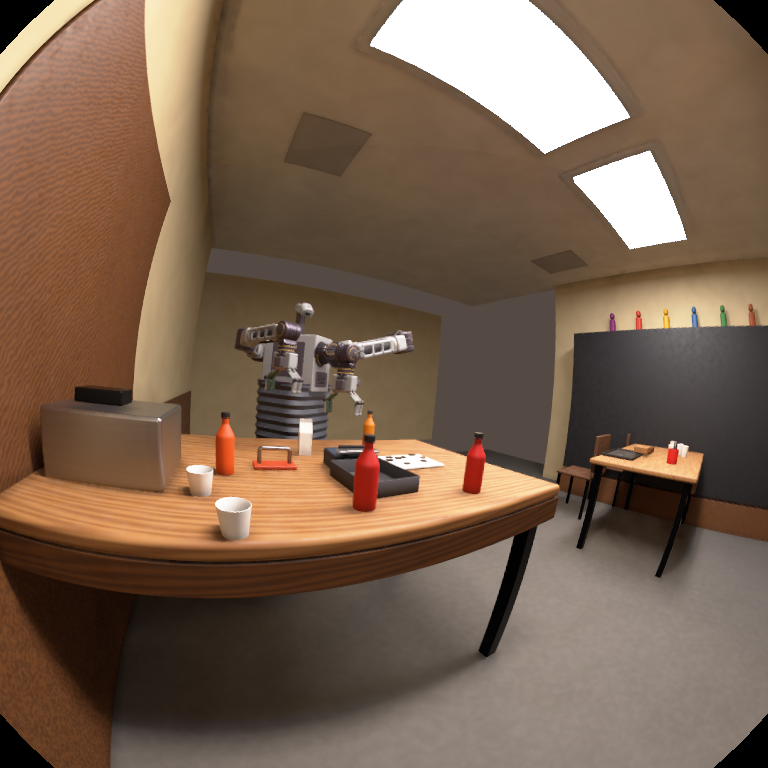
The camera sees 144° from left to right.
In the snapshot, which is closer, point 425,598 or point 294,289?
point 425,598

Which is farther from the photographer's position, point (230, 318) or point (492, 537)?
point (230, 318)

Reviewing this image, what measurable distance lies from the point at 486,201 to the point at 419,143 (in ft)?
2.971

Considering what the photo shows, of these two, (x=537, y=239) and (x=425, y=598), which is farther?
(x=537, y=239)

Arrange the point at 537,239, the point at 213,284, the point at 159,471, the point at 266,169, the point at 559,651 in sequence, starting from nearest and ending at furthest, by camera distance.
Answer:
the point at 159,471
the point at 559,651
the point at 266,169
the point at 537,239
the point at 213,284

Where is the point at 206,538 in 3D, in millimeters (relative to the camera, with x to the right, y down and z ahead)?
(-311, 271, 424)

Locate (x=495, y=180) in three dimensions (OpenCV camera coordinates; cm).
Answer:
(89.2, -162.8, 195.0)

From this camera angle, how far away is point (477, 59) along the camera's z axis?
0.832 meters

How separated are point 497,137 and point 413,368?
5258mm

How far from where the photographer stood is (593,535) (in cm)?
197.6

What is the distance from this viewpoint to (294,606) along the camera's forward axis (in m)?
1.199

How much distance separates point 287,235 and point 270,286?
78.32 inches

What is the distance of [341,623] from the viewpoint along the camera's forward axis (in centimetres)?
112.6

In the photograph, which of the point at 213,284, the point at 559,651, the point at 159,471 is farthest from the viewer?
the point at 213,284

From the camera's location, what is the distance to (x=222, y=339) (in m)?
4.712

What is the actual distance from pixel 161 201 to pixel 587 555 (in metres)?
3.544

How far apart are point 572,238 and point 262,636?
3980 millimetres

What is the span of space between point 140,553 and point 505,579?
3.768ft

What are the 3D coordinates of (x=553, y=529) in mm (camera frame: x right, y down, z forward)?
(1497, 1285, 2194)

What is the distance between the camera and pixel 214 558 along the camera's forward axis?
413 mm

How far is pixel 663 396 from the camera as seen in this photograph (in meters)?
2.233

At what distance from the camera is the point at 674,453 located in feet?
4.835

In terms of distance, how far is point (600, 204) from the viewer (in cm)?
176.0
